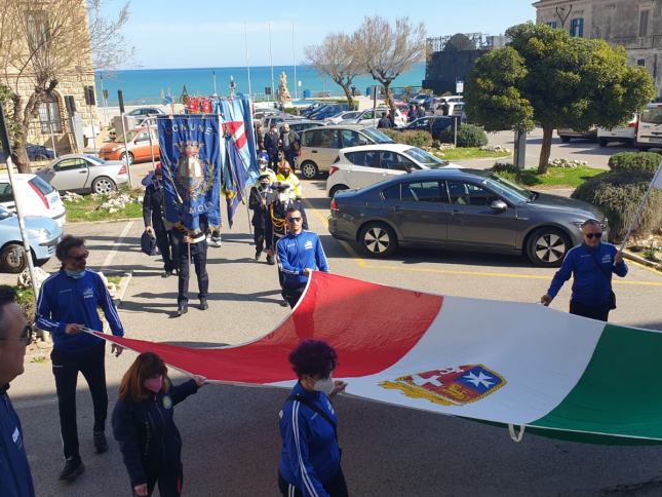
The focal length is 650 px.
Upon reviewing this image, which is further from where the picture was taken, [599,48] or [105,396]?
[599,48]

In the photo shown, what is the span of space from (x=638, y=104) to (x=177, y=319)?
14.3 metres

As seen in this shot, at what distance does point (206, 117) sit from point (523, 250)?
609 cm

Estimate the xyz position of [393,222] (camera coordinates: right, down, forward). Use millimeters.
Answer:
(1197, -500, 12357)

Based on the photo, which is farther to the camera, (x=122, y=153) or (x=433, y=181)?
(x=122, y=153)

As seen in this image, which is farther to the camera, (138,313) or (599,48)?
(599,48)

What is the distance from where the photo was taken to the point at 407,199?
12.3 meters

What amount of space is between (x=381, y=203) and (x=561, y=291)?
375 cm

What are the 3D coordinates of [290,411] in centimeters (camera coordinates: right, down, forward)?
(-23, 93, 370)

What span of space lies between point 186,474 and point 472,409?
8.20 feet

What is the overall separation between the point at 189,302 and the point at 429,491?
6.06 meters

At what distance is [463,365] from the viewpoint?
5631mm

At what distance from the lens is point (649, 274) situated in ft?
36.7

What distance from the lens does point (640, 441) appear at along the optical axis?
14.6ft

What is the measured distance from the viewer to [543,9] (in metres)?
60.1

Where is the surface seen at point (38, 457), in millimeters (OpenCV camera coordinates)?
(-2627, 1876, 5840)

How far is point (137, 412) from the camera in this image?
4.16m

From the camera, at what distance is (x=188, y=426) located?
20.7ft

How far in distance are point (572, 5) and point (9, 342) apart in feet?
201

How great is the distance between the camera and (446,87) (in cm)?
6172

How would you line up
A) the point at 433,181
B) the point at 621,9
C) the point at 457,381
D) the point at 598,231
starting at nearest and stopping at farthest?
the point at 457,381
the point at 598,231
the point at 433,181
the point at 621,9

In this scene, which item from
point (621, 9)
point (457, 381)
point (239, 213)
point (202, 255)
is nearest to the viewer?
point (457, 381)

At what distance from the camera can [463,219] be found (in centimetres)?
1182
